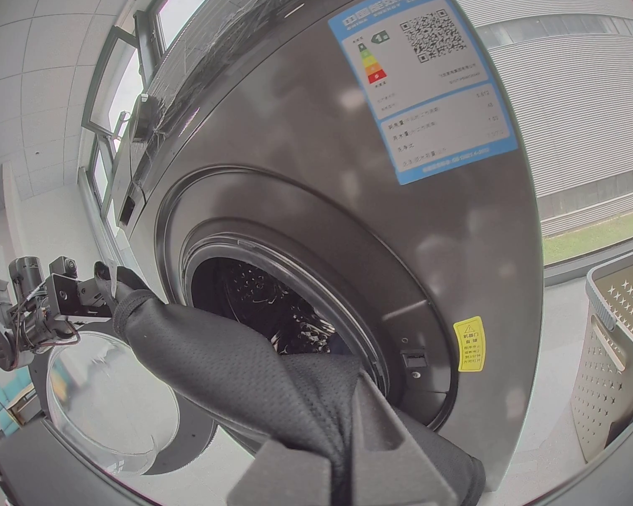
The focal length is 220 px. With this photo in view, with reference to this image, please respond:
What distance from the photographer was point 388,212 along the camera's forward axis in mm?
120

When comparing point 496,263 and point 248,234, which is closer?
point 496,263

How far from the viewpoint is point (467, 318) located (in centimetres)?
11.9

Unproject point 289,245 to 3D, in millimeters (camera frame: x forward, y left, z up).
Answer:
(177, 22, 6)

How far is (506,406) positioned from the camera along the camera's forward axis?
0.407 feet

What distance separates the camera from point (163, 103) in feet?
0.546

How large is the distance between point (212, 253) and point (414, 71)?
236 mm

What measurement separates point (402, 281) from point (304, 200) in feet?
0.284

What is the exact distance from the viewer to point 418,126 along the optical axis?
0.094 meters

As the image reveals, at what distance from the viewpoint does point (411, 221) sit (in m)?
0.116

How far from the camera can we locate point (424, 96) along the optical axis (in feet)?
0.281

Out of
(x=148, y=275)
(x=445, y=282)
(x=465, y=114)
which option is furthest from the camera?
(x=148, y=275)

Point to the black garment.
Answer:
(251, 367)

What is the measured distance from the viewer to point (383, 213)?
4.80 inches

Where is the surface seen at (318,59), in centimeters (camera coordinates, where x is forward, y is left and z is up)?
(10.0, 0.1, 11.2)

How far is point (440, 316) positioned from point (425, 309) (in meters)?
0.011

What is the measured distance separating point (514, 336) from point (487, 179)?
0.107 meters

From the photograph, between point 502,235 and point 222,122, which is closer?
point 502,235
